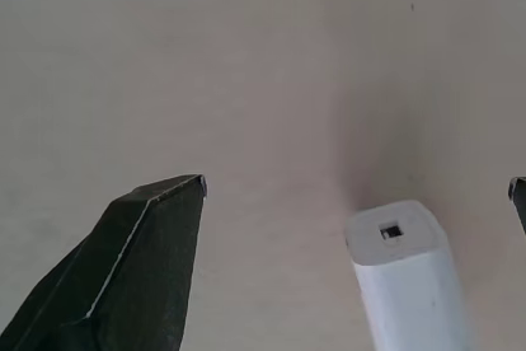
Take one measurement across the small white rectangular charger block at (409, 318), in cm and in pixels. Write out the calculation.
Physical size: about 2.3 cm
Endpoints: (369, 330), (464, 304)
Size in the image = sqrt((464 - 369)^2 + (330 - 304)^2) = 98 px
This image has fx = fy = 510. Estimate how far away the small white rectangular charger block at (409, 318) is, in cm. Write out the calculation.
Depth = focal length * physical size / size in the image = 510 * 2.3 / 98 = 12.0 cm
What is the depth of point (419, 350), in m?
0.11
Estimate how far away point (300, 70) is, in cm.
13.4
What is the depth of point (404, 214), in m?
0.12
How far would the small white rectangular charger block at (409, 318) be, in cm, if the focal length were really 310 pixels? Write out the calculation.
Depth = focal length * physical size / size in the image = 310 * 2.3 / 98 = 7.3 cm
